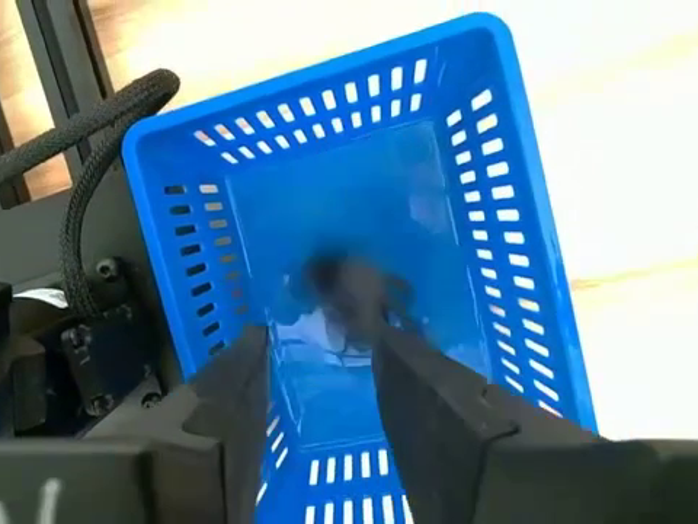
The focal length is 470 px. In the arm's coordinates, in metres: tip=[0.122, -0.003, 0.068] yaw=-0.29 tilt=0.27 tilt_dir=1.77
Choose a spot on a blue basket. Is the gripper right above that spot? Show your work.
Blue basket: pixel (367, 157)
Spot straight below the gripper: (334, 290)
Gap right in the picture ≈ 0.012 m
Gap up in the picture ≈ 0.053 m
Picture right, in the arm's axes = (cos(yaw), sin(yaw)) = (cos(-0.29), sin(-0.29)) = (0.958, -0.286)
Picture up, in the arm's axes = (-sin(yaw), cos(yaw)) = (0.286, 0.958)
Move = gap right * picture right + gap up * picture up = 0.012 * (0.958, -0.286) + 0.053 * (0.286, 0.958) = (0.027, 0.047) m
New position = tip + move = (0.122, -0.003) + (0.027, 0.047) = (0.149, 0.044) m
Distance to move = sqrt(0.027^2 + 0.047^2) = 0.054 m
Lined up (within 0.02 m)? 0.054 >= 0.02, so no
